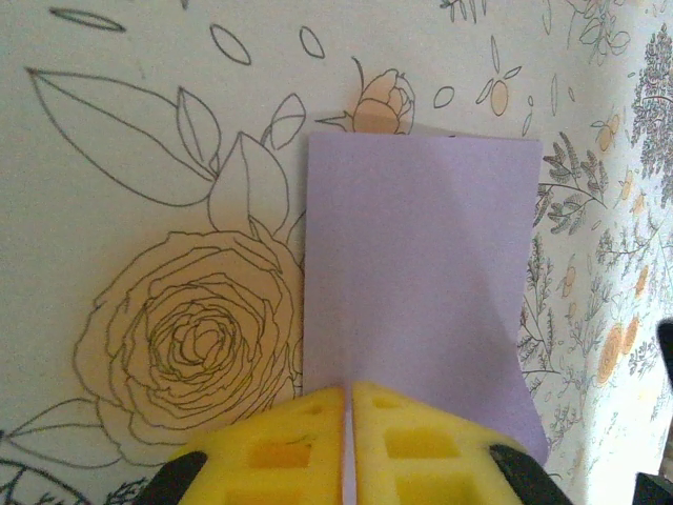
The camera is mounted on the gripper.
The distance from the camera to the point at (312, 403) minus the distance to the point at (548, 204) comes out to -67 millimetres.
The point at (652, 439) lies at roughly 430 millimetres from the camera.
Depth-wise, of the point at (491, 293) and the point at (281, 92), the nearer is the point at (281, 92).
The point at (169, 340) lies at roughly 65 millimetres from the camera.
